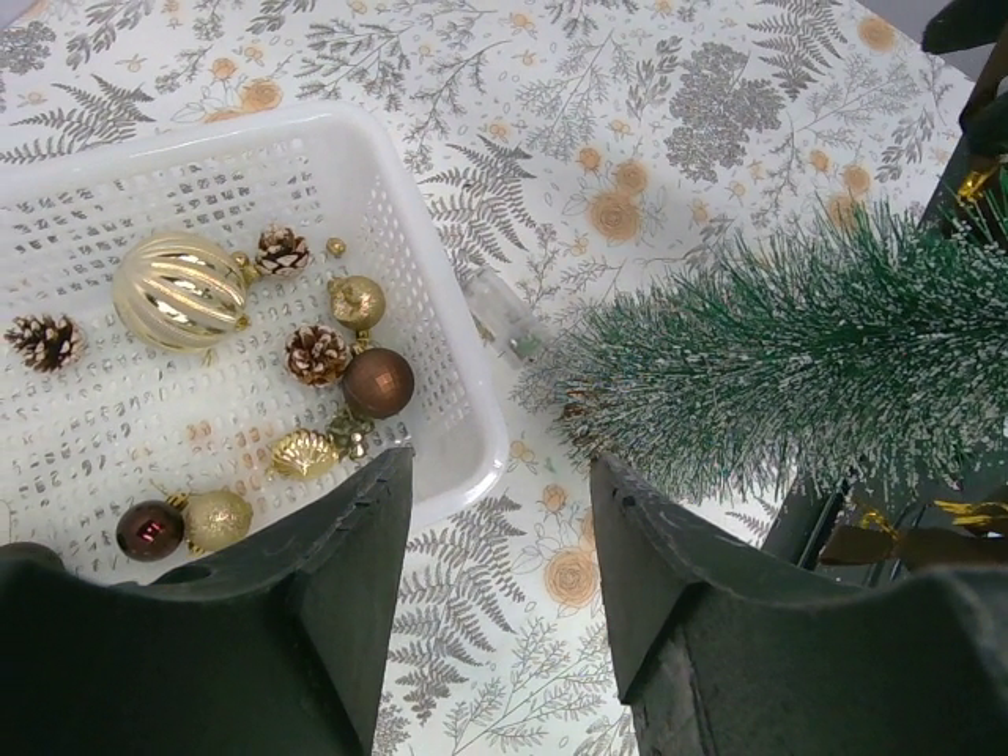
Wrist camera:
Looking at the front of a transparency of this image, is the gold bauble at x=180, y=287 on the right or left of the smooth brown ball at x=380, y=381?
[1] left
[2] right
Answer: [1]
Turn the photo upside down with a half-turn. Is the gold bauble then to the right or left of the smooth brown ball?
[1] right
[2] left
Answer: [1]
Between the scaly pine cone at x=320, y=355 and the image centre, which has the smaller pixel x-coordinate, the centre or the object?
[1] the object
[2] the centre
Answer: [1]
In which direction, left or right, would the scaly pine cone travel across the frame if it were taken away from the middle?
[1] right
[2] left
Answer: [2]
